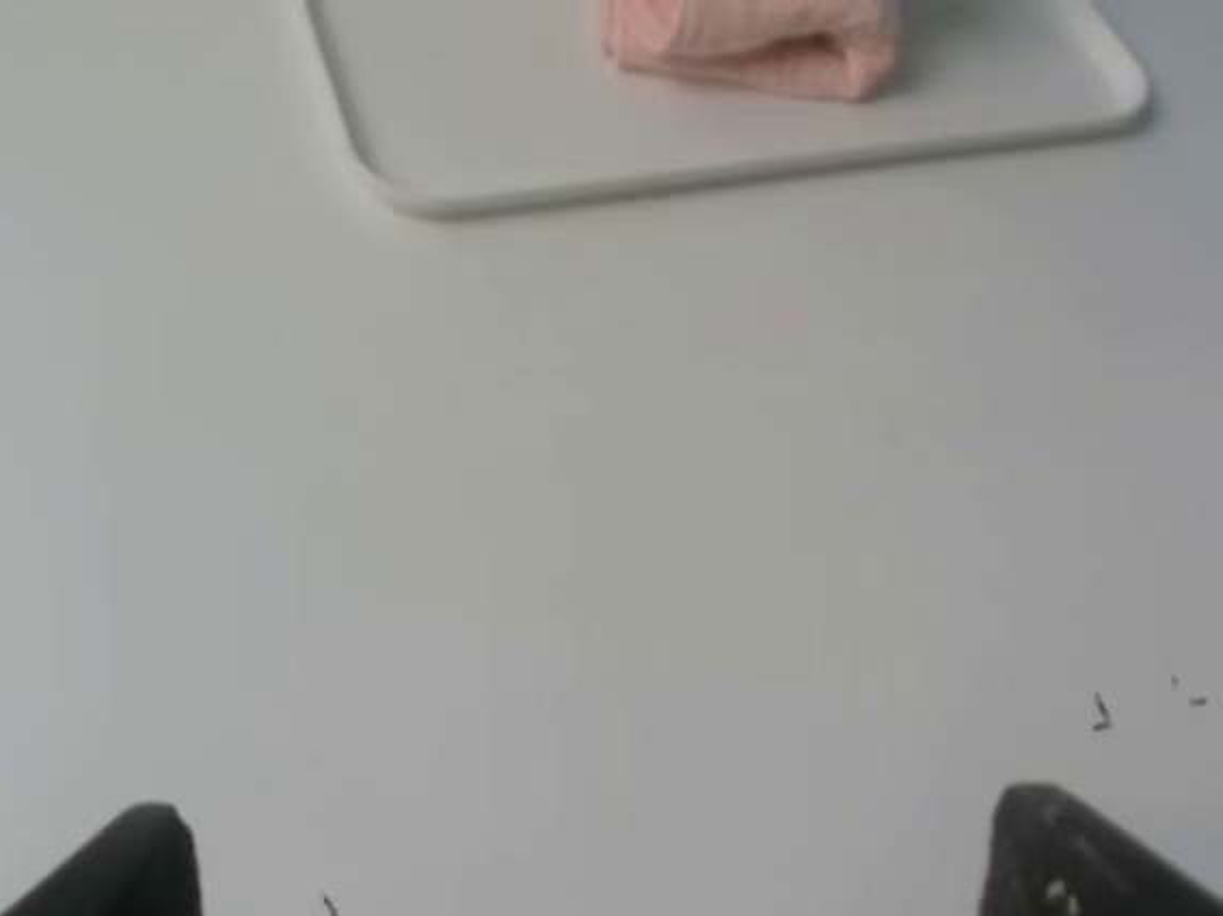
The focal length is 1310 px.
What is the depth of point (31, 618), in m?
0.401
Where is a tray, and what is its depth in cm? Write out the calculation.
Position in the image: (491, 132)
Endpoints: (342, 109), (1146, 109)
Apparent span = 1146 − 342 = 804 px
True span ≈ 37.8 cm
Depth = focal length × true span ÷ apparent span = 1310 × 37.8 ÷ 804 = 61.6 cm
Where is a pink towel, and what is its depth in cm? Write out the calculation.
Position in the image: (750, 37)
Endpoints: (603, 50), (897, 50)
Apparent span = 897 − 603 = 294 px
True span ≈ 12.9 cm
Depth = focal length × true span ÷ apparent span = 1310 × 12.9 ÷ 294 = 57.5 cm
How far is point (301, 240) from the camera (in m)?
0.513
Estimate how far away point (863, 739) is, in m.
0.419
